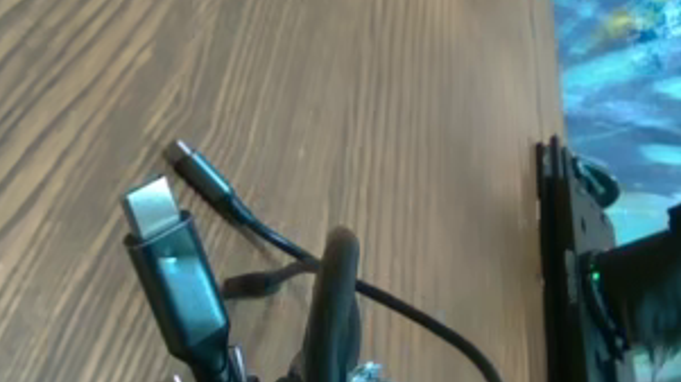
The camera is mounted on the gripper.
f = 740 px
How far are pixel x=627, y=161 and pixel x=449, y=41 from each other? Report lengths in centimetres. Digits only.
74.0
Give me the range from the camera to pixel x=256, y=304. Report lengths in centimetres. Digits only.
29.1
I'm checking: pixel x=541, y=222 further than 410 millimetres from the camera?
yes
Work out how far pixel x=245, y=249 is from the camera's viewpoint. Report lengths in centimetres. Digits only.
29.8
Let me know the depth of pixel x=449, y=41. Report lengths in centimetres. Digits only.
55.1
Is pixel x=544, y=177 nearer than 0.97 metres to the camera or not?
yes
